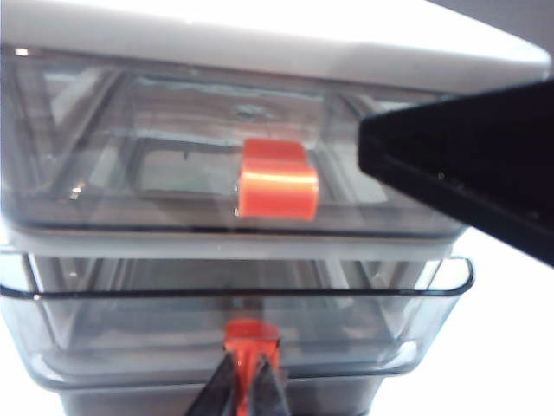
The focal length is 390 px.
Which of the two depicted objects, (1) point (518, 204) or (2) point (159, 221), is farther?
(2) point (159, 221)

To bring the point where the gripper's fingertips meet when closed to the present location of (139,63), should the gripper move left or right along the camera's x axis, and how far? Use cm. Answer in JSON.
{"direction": "left", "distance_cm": 1.9}

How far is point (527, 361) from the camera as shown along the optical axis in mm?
220

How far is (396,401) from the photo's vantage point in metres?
0.189

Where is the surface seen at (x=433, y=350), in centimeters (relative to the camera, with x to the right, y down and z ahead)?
(8.2, 7.8, 21.7)

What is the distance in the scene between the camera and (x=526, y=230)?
0.197 feet

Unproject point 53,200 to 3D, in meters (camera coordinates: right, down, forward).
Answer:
(-0.054, -0.002, 0.093)

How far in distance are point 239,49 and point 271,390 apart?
0.226 feet

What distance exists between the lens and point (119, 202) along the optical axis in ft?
0.310

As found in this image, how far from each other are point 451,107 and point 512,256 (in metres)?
0.281

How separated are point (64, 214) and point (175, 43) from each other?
49mm

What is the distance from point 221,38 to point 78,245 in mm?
61

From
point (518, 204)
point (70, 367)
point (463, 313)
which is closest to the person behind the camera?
point (518, 204)

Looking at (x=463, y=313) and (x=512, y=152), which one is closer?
(x=512, y=152)

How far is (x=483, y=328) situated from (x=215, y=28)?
0.769 feet

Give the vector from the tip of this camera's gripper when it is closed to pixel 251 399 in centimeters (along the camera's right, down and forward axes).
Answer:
(0.3, 0.1, -1.5)

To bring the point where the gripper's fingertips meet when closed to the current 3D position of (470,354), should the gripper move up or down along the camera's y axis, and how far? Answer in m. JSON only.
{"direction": "down", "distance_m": 0.042}

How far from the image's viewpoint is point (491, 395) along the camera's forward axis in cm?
19.9

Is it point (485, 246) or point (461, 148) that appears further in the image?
point (485, 246)

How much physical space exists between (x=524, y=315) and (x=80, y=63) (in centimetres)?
27.6

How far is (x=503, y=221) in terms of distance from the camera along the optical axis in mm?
62

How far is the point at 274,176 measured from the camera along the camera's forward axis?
79 millimetres

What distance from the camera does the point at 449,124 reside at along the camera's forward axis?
69 millimetres

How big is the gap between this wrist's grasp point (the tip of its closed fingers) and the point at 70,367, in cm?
6.2

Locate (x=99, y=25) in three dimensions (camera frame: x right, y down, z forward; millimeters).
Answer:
(-34, -34, 72)

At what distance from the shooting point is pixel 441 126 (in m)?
0.070

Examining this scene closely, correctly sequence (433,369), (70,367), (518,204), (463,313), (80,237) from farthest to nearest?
(463,313) → (433,369) → (70,367) → (80,237) → (518,204)
